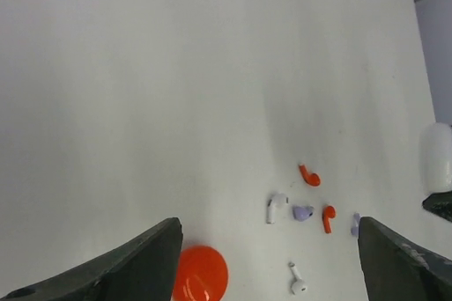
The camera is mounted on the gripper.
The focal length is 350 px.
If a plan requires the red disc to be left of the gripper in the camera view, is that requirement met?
yes
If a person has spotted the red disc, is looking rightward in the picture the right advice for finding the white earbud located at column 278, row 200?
yes
